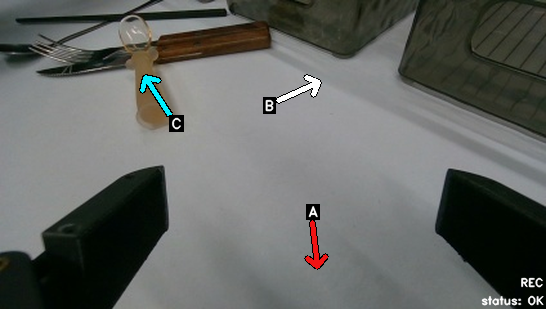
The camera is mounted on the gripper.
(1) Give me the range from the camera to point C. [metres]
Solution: 0.200 m
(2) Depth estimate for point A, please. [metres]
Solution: 0.122 m
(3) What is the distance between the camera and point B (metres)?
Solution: 0.202 m
